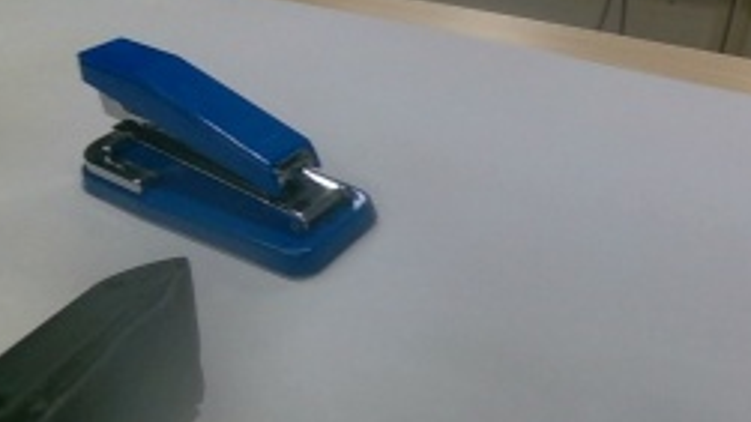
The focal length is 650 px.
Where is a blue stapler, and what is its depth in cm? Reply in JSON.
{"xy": [198, 163], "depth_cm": 25.8}
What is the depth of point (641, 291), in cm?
23.0
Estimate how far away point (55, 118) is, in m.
0.343
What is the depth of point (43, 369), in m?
0.064
